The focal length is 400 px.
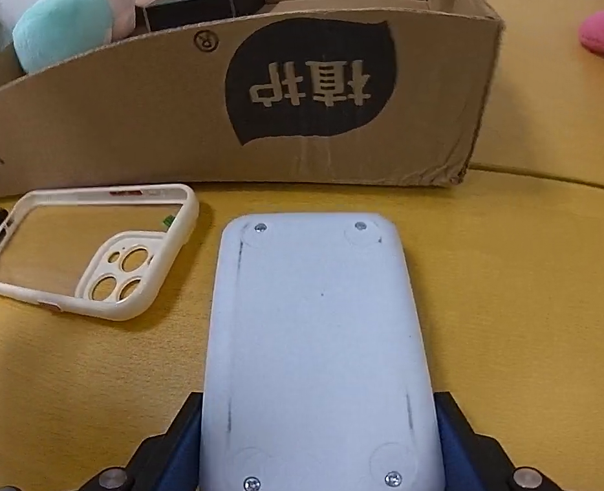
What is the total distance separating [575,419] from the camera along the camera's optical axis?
10.5 centimetres

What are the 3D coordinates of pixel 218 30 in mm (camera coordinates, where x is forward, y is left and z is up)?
(130, 31, 81)

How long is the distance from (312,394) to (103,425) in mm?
89

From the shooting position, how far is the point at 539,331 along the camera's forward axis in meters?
0.129

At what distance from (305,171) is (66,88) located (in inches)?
4.93

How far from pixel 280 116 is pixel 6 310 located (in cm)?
17.7

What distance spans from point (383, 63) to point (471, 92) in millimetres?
36

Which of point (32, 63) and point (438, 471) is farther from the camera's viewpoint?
point (32, 63)

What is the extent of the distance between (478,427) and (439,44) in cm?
13.2

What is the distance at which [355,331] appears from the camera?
0.367ft

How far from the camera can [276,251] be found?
0.134m

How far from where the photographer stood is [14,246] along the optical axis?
0.679ft

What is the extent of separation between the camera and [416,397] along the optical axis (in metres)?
0.098

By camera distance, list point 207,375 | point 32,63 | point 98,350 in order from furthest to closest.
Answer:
point 32,63
point 98,350
point 207,375

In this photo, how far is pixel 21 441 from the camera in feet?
0.409

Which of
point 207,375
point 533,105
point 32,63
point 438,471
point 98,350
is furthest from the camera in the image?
point 32,63

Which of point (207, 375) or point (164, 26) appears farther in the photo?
point (164, 26)

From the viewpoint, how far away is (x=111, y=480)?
66 mm

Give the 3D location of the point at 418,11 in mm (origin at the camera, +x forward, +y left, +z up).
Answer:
(114, -38, 81)

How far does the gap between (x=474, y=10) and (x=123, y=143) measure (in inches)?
7.11

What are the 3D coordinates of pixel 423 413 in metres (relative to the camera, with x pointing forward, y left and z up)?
(0.095, -0.032, -0.044)

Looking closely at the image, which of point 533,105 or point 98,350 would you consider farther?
point 533,105

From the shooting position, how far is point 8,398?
0.139m
